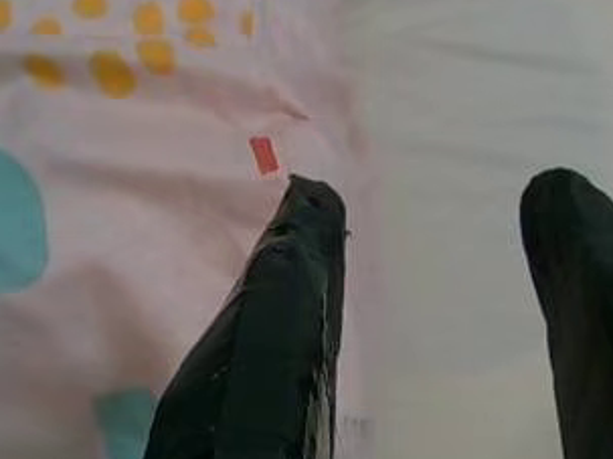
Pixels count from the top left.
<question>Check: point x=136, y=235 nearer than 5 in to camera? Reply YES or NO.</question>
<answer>NO.</answer>
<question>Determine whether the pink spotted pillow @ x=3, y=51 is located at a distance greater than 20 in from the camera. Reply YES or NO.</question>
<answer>NO.</answer>
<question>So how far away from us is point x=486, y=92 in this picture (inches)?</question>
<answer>17.7 in.</answer>
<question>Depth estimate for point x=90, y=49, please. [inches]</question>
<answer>11.6 in.</answer>
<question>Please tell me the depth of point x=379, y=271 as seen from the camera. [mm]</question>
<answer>409 mm.</answer>
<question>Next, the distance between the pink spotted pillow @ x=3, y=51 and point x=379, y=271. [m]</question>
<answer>0.200 m.</answer>
